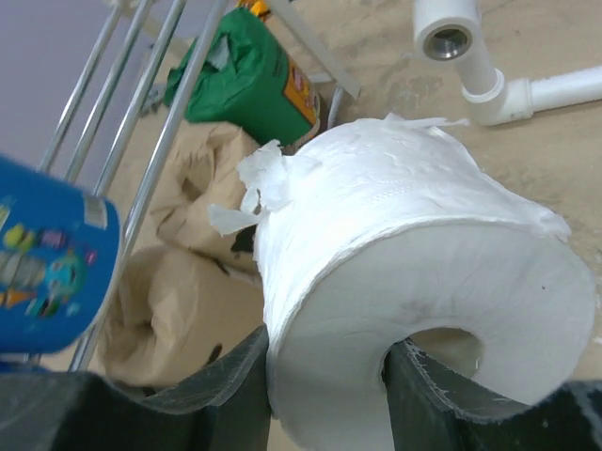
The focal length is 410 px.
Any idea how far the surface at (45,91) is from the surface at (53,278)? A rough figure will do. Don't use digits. Sixty centimetres.
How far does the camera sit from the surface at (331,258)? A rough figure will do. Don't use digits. Ten centimetres.
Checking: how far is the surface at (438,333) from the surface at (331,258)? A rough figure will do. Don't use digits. Five centimetres.
